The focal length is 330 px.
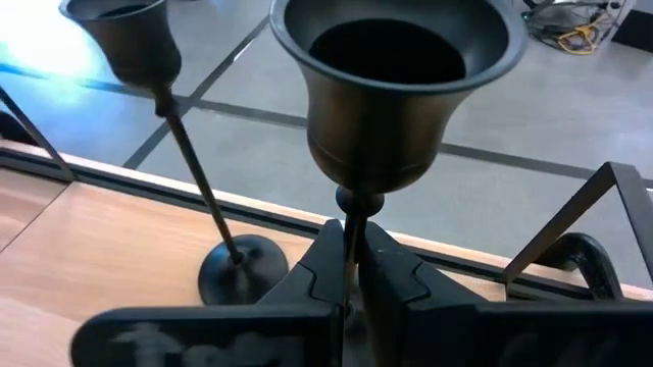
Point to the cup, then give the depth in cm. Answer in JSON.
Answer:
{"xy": [355, 208], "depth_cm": 9.3}

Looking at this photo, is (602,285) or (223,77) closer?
(602,285)

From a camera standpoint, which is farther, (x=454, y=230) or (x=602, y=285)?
(x=454, y=230)

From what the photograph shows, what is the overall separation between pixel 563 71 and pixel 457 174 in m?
1.252

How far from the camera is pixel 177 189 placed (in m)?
0.349

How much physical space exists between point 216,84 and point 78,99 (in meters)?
0.805

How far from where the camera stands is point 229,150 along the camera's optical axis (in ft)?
5.330

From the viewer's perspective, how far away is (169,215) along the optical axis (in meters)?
0.300

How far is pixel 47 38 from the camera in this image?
244.2 cm

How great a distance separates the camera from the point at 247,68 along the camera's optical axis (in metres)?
2.121

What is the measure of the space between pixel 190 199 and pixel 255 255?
13.1cm

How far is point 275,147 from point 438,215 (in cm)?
82.0

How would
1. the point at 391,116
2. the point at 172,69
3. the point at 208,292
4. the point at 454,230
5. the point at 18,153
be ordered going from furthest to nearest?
the point at 454,230
the point at 18,153
the point at 208,292
the point at 172,69
the point at 391,116

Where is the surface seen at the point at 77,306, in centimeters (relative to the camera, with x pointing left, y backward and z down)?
(18.7, -24.7, 9.3)

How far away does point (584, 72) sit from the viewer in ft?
6.734

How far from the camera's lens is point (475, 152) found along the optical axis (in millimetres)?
1598

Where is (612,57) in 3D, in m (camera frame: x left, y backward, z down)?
(-1.899, -2.166, -0.827)

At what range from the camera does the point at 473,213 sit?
1.366 metres
